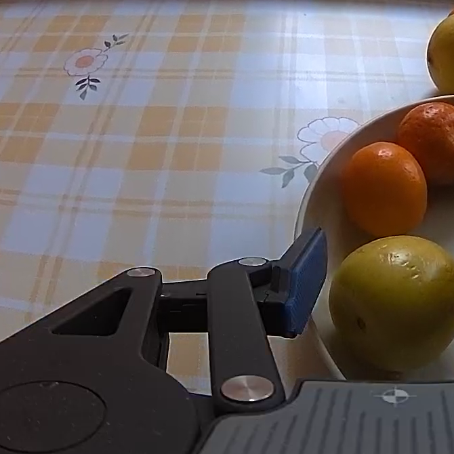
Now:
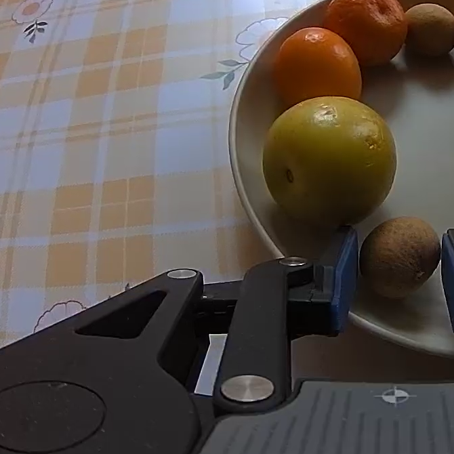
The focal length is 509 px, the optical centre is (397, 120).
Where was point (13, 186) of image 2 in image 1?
[53, 249]
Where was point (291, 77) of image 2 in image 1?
[358, 192]
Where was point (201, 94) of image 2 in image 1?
[260, 189]
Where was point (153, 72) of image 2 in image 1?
[210, 157]
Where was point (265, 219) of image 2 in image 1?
[325, 339]
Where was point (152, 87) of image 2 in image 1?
[209, 172]
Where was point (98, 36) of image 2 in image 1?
[154, 107]
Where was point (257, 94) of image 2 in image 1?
[322, 205]
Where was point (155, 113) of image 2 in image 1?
[211, 201]
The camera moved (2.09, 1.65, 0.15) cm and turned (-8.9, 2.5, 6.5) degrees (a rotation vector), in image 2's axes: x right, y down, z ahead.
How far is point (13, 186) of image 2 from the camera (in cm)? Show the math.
Same point in image 1: (53, 249)
Lens distortion: too large to triangulate
Depth by eye ≈ 18.3 cm
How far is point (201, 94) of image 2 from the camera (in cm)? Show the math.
Same point in image 1: (260, 189)
Lens distortion: too large to triangulate
Depth by eye ≈ 23.1 cm
